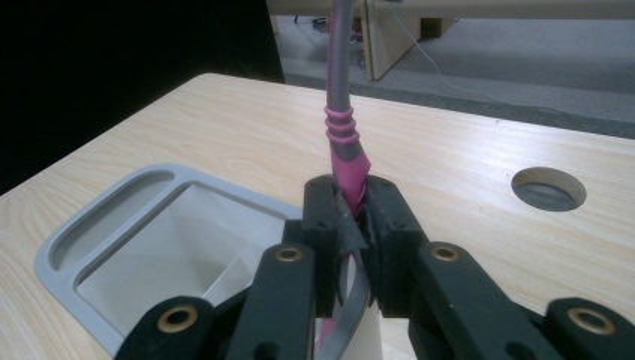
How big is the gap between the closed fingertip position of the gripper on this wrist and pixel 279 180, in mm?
217

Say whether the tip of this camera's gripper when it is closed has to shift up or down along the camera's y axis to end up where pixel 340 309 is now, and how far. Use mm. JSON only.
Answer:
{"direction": "down", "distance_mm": 26}

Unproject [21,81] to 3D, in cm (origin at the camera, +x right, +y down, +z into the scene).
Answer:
(-60.3, -20.0, 66.1)

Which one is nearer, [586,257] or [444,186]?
[586,257]

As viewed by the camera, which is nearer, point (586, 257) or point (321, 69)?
point (586, 257)

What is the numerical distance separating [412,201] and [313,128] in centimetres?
15.6

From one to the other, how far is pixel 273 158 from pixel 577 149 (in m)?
0.282

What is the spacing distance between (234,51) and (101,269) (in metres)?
1.062

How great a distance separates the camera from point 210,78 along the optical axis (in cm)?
54.2

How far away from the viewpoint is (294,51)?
2086mm

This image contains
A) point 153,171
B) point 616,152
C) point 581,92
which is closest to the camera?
point 153,171

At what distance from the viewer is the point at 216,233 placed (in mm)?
194

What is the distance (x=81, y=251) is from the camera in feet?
0.502

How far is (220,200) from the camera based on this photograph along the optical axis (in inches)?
6.56

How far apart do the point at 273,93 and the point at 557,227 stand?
36.5cm

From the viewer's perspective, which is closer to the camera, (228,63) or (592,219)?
(592,219)

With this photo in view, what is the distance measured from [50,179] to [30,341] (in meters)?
0.239

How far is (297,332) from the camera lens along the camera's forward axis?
0.165 feet

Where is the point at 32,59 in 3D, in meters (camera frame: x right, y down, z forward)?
(-0.585, -0.247, 0.665)

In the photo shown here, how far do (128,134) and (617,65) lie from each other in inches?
74.61

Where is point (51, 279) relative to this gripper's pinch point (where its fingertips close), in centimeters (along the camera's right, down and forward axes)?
(-11.8, 3.5, 2.0)

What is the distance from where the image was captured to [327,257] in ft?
0.245

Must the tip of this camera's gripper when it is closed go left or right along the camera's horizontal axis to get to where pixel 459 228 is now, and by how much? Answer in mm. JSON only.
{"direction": "right", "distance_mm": 98}

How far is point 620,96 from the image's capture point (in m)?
1.268

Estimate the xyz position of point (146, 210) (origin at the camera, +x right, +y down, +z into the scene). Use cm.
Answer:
(-8.1, 1.5, 15.5)

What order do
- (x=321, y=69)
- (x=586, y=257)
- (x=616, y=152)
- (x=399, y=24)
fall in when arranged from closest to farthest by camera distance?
(x=586, y=257) < (x=616, y=152) < (x=399, y=24) < (x=321, y=69)

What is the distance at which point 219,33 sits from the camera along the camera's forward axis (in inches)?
40.08
